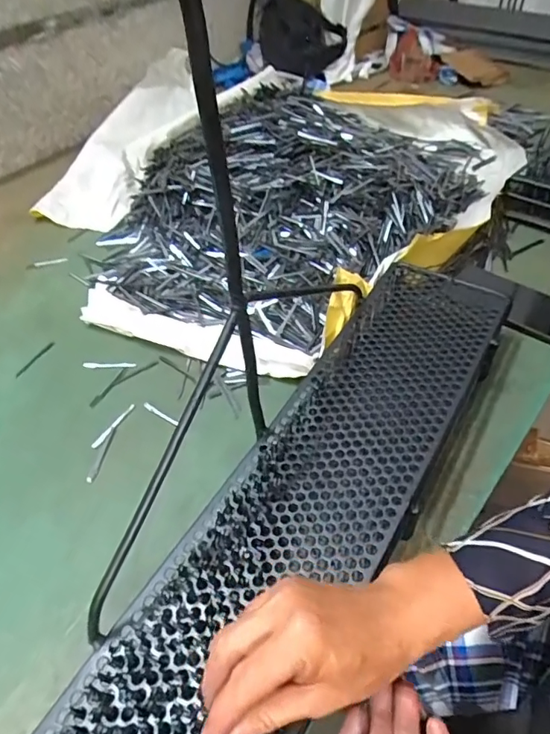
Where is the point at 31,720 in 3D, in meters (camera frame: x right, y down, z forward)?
(-0.185, 0.268, 0.374)

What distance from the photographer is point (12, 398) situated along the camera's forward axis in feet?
1.97

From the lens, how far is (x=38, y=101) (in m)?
1.04

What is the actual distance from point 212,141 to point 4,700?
0.44 meters

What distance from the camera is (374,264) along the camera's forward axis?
69.8 cm

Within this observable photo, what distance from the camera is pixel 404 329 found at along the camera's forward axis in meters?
0.54

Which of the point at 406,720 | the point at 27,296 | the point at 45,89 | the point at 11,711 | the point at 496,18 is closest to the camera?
the point at 406,720

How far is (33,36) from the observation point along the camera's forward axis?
1.00 meters

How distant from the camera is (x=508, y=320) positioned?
0.62 meters

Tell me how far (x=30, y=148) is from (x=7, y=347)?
0.63 metres

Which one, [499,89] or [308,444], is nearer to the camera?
[308,444]

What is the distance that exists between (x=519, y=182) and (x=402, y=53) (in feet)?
2.48

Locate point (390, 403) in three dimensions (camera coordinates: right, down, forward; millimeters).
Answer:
(110, 34, 469)

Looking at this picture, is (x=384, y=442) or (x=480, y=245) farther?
(x=480, y=245)

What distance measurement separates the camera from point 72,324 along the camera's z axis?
0.68 metres

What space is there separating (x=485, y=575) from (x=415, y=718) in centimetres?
9.4

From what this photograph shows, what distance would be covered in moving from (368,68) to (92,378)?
46.83 inches

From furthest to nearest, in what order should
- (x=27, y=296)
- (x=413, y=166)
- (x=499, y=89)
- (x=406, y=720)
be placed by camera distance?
1. (x=499, y=89)
2. (x=413, y=166)
3. (x=27, y=296)
4. (x=406, y=720)

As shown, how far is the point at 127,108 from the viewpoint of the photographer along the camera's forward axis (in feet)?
3.57

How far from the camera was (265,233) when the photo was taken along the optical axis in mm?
771

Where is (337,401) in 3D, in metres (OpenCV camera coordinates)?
(0.061, 0.034, 0.477)

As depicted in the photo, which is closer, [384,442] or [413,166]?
[384,442]

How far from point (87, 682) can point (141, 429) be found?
269 millimetres
